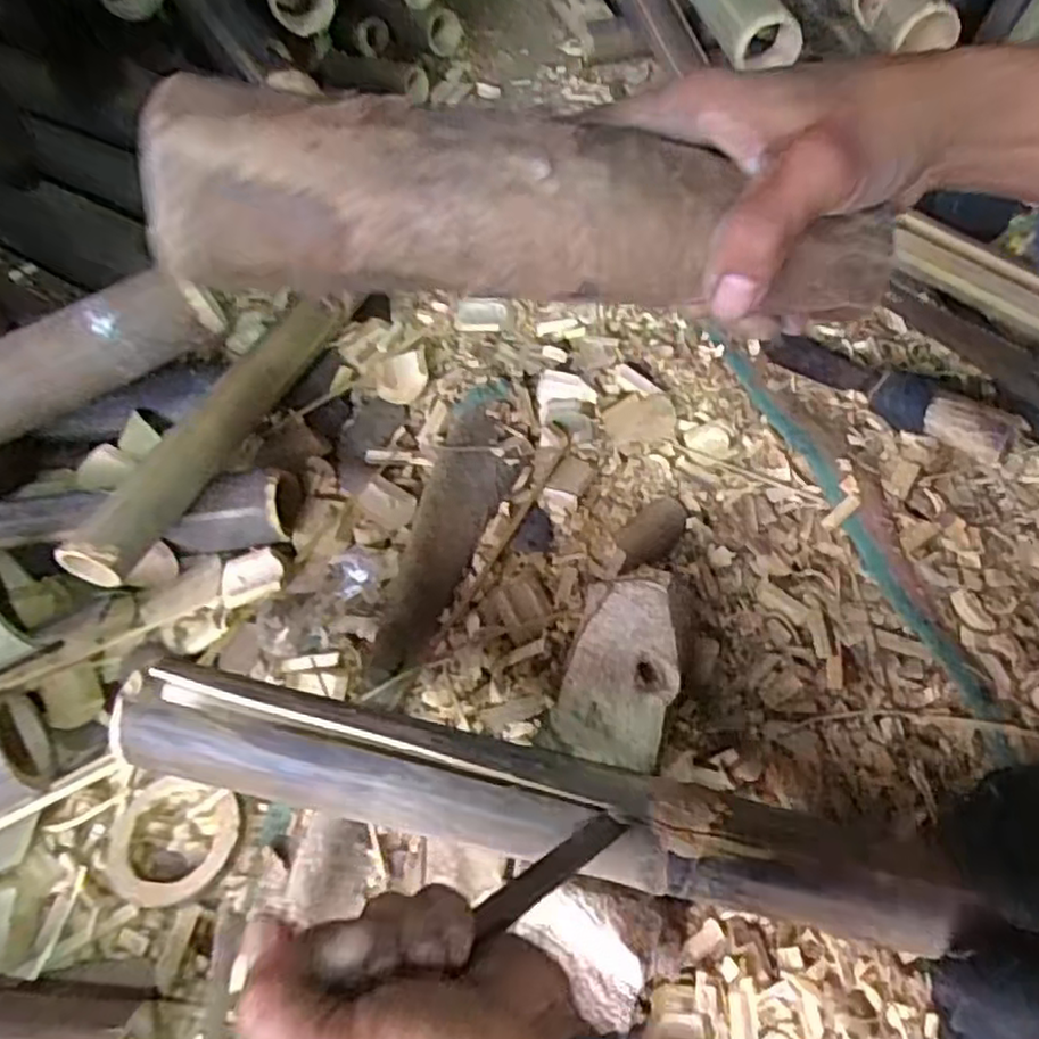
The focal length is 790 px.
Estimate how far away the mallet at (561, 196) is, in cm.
27.4
